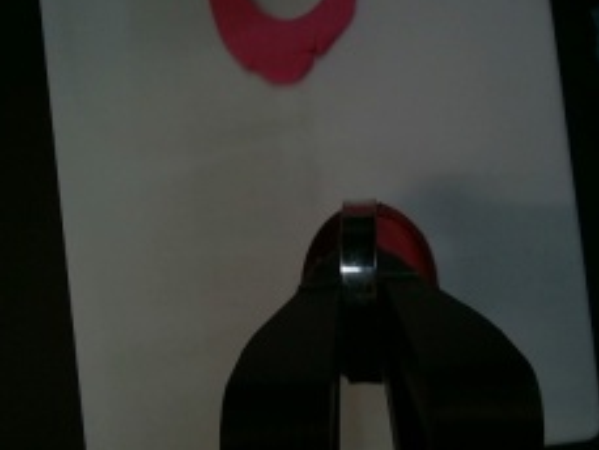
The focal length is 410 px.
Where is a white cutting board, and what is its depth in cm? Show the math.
Position in the image: (197, 189)
Edges: (60, 195), (565, 143)
Apparent size = sqrt((565 - 60)^2 + (195 - 143)^2) = 508 px
Physical size: about 25.9 cm
Distance = focal length * physical size / apparent size = 410 * 25.9 / 508 = 20.9 cm
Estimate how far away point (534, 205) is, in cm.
18.7
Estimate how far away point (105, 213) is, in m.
0.219
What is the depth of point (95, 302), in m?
0.219
